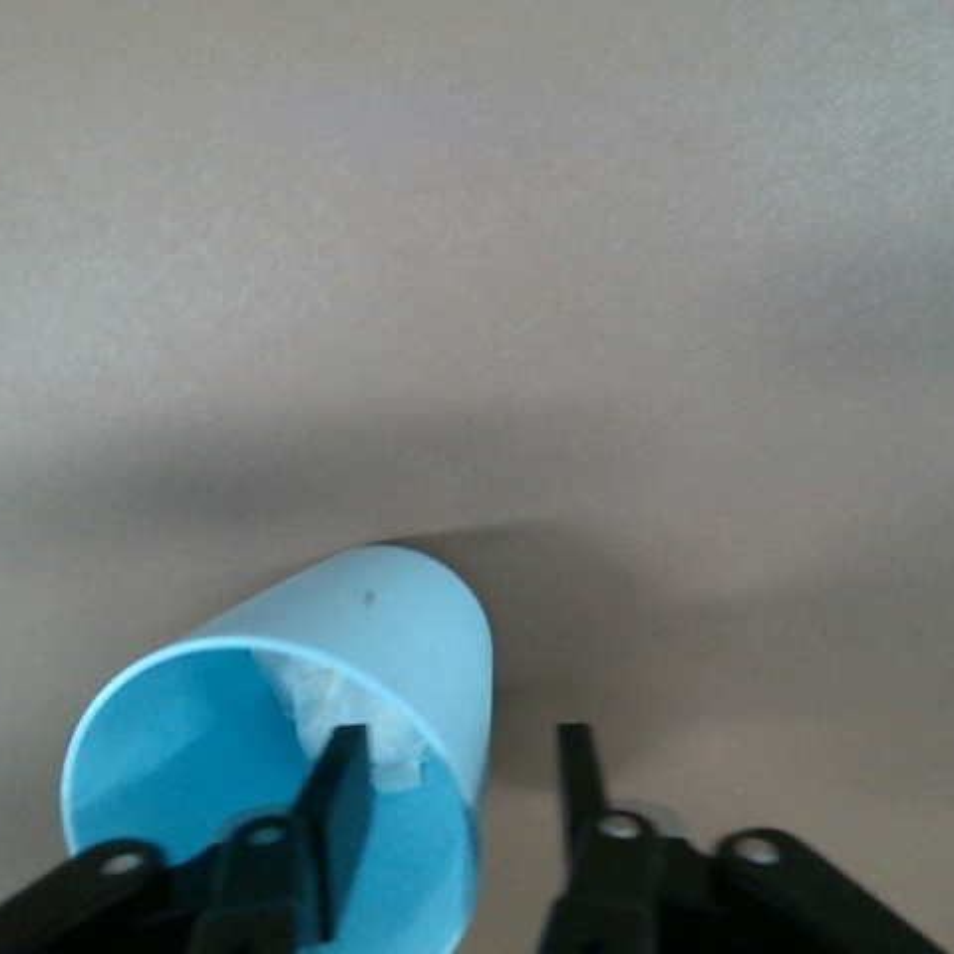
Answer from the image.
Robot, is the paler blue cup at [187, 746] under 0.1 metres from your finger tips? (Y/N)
Y.

